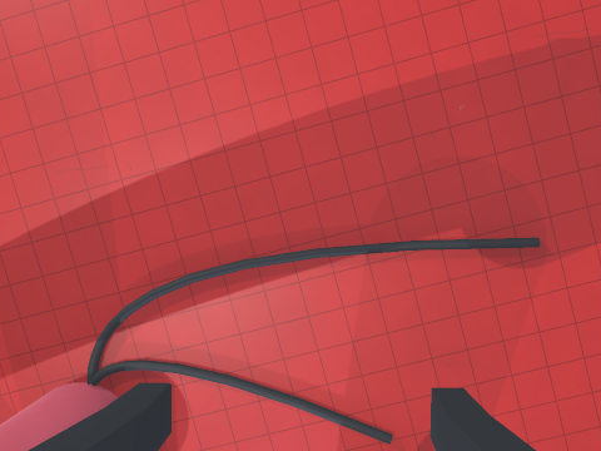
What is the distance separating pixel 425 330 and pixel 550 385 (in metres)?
0.09

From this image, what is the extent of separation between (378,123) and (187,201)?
0.443ft

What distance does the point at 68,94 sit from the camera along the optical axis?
0.31 metres

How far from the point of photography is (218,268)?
0.30m

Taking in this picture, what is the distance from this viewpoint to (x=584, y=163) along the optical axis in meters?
0.28

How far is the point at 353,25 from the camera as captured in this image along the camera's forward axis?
289 millimetres

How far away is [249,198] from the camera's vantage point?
30.4cm

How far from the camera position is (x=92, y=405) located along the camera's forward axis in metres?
0.30

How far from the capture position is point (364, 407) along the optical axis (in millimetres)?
307

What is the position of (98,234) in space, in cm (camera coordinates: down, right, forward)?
(0.6, -13.5, 31.7)

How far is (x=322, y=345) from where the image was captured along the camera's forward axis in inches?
12.06

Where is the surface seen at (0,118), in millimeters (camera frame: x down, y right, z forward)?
(-71, -198, 318)

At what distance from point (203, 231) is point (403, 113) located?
0.15m

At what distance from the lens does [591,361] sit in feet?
0.95

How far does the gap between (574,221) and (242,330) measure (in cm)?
22.8

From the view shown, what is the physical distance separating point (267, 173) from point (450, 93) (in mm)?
128

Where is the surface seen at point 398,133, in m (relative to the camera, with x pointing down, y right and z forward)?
(-0.059, 0.063, 0.291)
